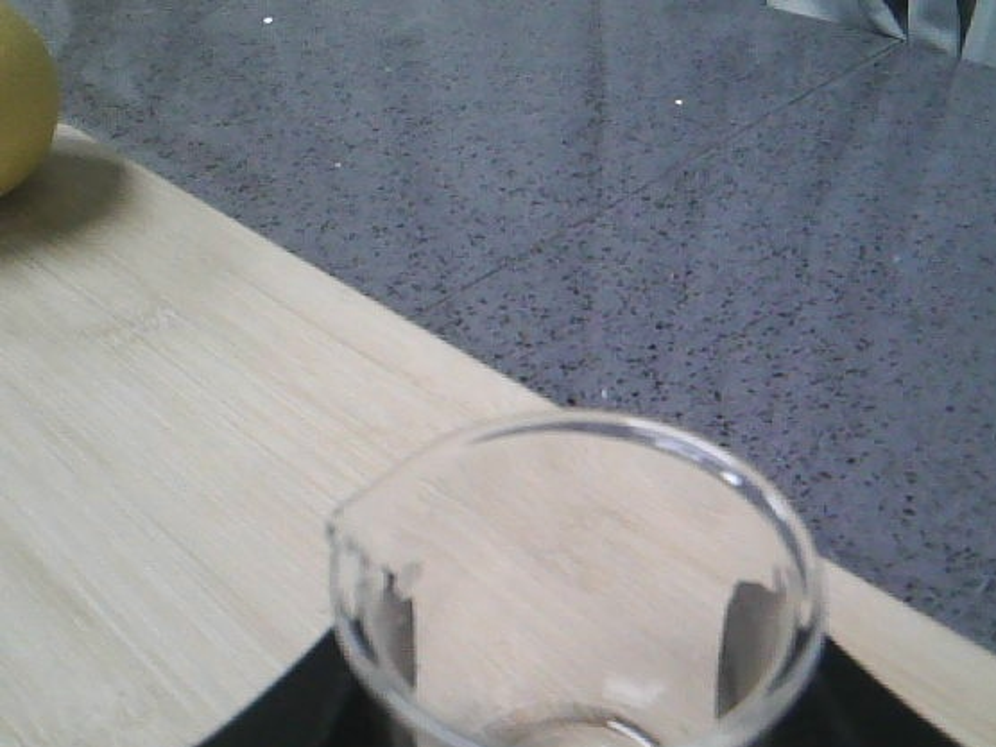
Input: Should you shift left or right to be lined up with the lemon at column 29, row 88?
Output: Left for the lemon at column 29, row 88.
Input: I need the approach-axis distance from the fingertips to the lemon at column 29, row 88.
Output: About 0.157 m.
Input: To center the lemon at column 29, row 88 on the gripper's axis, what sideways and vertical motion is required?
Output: Shift 0.147 m left and 0.069 m up.
